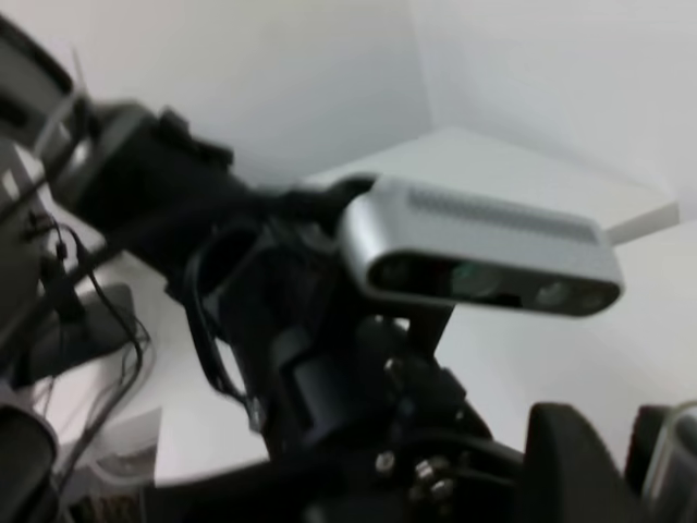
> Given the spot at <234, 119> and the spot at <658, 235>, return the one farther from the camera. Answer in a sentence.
Of the spot at <234, 119> and the spot at <658, 235>, the one with the larger depth is the spot at <234, 119>.
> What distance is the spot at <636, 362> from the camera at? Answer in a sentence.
From where the picture was taken, the spot at <636, 362> is about 0.53 m away.
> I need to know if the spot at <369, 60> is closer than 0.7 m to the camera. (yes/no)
No.
